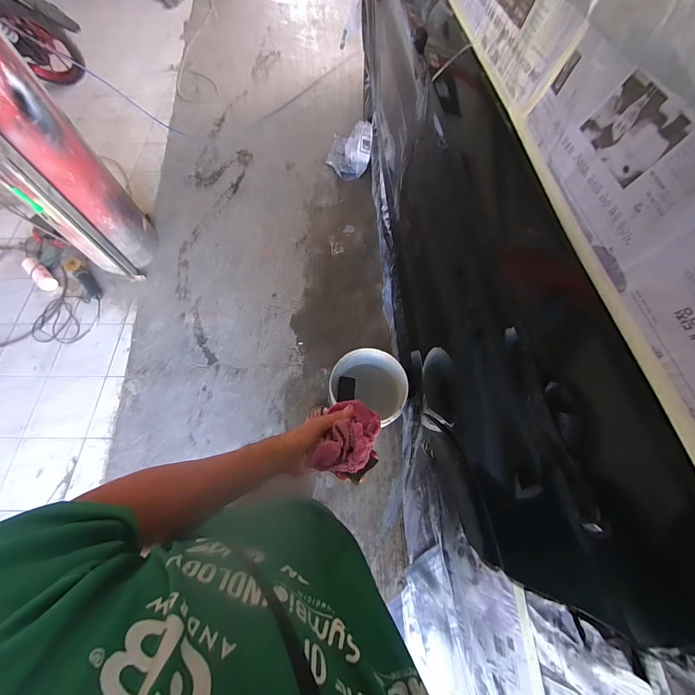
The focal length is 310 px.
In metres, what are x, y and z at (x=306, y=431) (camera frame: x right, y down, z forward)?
(-0.062, 0.128, 0.465)

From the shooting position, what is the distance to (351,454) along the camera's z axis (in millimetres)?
443

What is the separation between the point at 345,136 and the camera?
2.451 metres

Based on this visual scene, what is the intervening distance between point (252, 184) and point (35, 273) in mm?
1440

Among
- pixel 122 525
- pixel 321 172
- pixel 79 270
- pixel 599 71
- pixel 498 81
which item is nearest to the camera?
pixel 122 525

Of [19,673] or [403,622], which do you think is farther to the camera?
[403,622]

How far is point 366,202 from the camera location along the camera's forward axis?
2134 mm

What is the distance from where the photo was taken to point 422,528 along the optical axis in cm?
86.1

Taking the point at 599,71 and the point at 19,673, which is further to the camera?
the point at 599,71

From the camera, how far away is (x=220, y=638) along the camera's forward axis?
0.168 m

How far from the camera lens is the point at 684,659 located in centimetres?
28.4

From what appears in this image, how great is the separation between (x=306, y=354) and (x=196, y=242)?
1.108 meters

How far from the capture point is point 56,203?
137.6 centimetres

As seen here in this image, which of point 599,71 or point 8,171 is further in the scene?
point 8,171

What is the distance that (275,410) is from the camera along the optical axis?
151.0 cm

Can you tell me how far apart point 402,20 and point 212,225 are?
149.9 cm

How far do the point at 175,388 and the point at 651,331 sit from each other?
5.732 ft

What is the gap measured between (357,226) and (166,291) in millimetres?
1262

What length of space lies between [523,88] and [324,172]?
1.913 m

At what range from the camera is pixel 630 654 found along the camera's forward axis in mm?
317

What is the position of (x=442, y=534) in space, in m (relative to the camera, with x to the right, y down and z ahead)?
(0.220, 0.435, 0.713)

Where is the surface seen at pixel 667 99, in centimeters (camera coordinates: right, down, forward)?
(37.1, -28.8, 35.7)

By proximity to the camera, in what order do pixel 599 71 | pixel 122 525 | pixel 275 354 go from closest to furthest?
pixel 122 525
pixel 599 71
pixel 275 354
